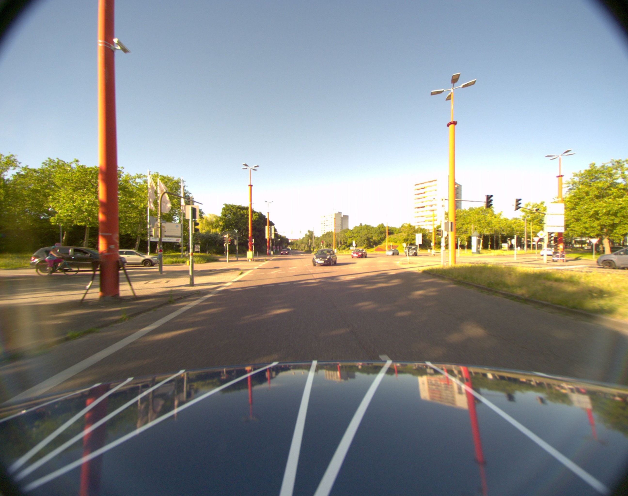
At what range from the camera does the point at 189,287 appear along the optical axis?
31.1 ft

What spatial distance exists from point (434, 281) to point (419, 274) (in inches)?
110

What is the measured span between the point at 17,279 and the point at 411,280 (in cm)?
2042

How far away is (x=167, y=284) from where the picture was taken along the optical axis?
10.9 meters

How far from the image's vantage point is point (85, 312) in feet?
19.8

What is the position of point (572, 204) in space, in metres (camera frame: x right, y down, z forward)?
(45.37, -8.06, 38.83)

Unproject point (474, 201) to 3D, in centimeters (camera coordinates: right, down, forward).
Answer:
(1360, -416, 1877)

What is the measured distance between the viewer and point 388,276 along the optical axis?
11629 millimetres

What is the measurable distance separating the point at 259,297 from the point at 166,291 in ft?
14.6

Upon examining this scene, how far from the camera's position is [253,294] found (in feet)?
27.4

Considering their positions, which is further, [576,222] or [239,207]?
[239,207]

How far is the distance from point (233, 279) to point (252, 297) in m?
5.45

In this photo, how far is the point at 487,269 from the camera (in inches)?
421

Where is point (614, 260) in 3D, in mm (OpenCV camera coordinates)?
(21712, 729, 15993)

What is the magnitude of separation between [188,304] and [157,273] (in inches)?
430

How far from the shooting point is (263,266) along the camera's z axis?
2042 centimetres

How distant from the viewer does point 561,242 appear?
2550 centimetres

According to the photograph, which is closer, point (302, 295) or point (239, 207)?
point (302, 295)

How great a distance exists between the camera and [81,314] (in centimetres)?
577

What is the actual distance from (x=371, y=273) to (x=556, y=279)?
7606 millimetres

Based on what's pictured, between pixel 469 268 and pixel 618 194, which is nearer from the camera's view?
pixel 469 268

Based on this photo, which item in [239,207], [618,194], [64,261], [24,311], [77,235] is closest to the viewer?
[24,311]

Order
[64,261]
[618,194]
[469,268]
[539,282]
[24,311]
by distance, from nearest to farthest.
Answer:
1. [24,311]
2. [539,282]
3. [469,268]
4. [64,261]
5. [618,194]
